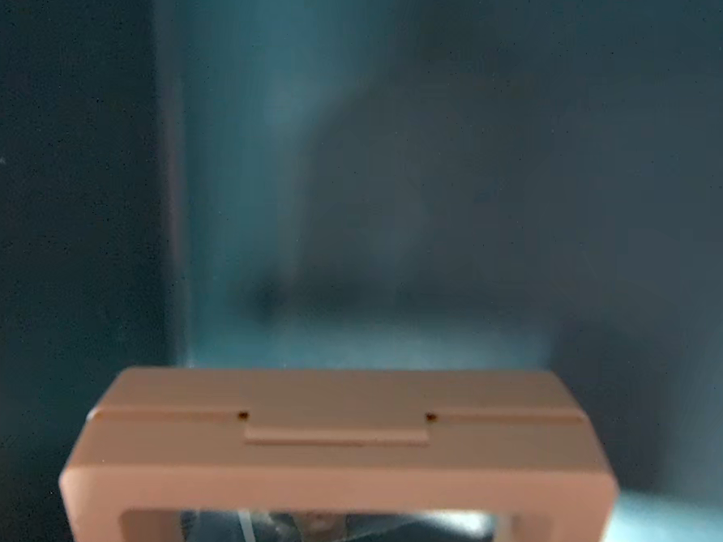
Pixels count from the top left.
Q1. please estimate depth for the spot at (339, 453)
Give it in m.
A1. Around 0.065 metres.

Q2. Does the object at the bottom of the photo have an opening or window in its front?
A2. Yes, there is an opening in its front that shows something behind it.

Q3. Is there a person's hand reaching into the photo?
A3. No, no hand can be seen in the photo.

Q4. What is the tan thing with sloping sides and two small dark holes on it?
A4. Probably part of the gripper or camera mount

